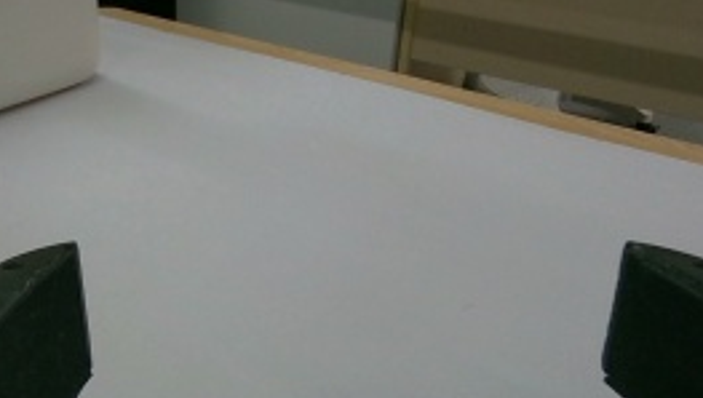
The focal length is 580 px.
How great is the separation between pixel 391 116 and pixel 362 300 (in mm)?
207

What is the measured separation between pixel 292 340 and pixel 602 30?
133.0 cm

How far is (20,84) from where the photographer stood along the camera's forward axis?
370 mm

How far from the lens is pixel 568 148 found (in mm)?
393

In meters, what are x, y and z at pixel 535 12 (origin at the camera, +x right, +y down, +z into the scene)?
(0.416, -0.425, 1.392)

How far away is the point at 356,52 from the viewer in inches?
62.34

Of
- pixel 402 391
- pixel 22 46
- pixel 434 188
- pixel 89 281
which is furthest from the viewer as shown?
pixel 22 46

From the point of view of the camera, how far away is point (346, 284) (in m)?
0.248

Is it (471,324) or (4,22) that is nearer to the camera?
(471,324)

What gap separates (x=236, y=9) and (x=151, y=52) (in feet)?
4.136

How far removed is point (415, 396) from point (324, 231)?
0.343ft

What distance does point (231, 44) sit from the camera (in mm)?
543

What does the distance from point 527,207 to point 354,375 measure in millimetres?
160

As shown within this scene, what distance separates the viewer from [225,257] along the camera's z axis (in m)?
0.256

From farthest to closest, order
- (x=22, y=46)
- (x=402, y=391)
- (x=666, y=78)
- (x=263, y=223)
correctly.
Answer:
(x=666, y=78) > (x=22, y=46) > (x=263, y=223) > (x=402, y=391)

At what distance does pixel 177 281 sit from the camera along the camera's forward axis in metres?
0.238

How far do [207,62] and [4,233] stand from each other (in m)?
0.272

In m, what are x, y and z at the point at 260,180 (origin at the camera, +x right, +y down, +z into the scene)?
(-0.051, -0.010, 0.321)

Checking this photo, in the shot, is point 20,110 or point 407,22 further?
point 407,22

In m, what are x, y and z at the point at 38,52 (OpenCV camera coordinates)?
(-0.210, -0.099, 0.375)

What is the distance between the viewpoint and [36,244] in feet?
0.820

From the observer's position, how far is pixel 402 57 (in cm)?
157.3
